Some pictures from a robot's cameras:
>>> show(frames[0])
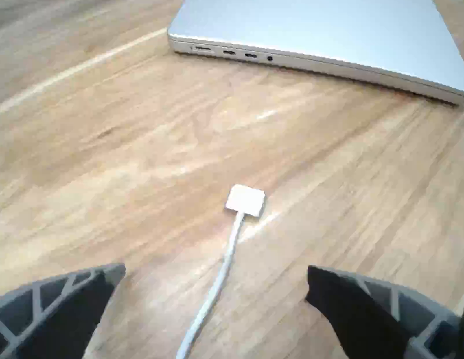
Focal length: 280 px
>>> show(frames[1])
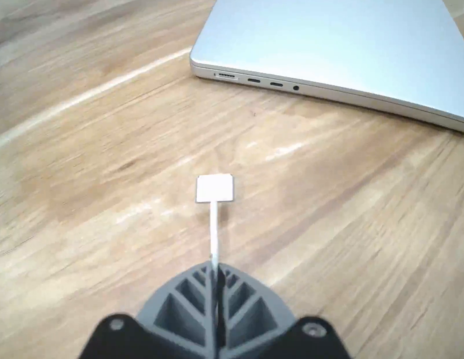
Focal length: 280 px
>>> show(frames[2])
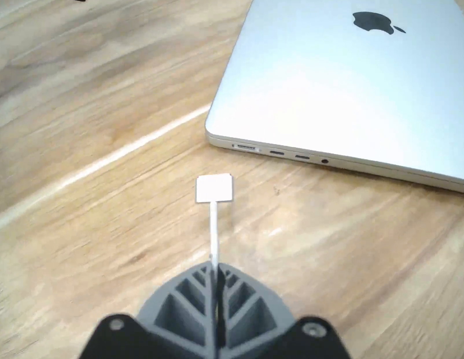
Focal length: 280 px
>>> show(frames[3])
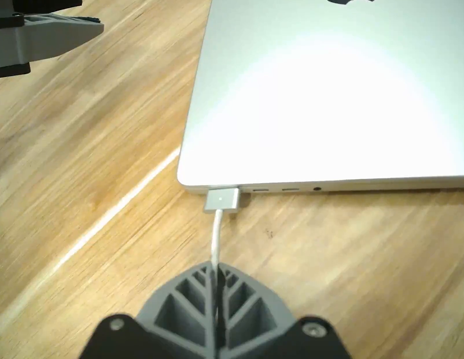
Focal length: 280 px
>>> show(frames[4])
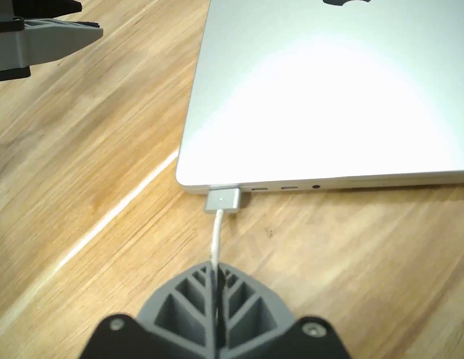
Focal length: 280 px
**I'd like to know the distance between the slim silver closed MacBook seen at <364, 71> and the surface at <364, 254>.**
About 100 millimeters

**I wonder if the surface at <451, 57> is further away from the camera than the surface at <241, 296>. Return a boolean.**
True

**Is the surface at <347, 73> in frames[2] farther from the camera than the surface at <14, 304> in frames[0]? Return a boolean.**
True

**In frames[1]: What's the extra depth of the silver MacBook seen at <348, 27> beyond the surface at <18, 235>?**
About 75 millimeters

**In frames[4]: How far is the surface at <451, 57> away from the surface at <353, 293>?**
About 143 millimeters

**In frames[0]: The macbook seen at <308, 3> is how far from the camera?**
About 214 millimeters

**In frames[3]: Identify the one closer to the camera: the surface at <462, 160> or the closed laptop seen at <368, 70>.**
The surface at <462, 160>

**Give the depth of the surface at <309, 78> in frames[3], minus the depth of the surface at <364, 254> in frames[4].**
37 millimeters

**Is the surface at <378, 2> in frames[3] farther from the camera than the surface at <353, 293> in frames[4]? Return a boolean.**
True

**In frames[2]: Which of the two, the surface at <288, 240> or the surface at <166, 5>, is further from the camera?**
The surface at <166, 5>

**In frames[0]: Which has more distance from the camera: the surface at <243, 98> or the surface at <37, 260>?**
The surface at <243, 98>

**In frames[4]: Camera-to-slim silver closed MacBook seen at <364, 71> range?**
About 156 millimeters

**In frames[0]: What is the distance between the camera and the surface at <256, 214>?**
About 136 millimeters

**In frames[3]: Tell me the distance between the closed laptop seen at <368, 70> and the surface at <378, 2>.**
About 72 millimeters

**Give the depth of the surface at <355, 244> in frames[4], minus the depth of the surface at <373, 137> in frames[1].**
-49 millimeters

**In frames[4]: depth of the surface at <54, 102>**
About 259 millimeters

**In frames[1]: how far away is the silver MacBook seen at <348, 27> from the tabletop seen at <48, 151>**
About 233 millimeters

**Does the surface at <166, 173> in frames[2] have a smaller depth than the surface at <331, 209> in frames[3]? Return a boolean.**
False

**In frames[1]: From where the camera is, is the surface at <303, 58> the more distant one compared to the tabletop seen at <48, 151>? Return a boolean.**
True

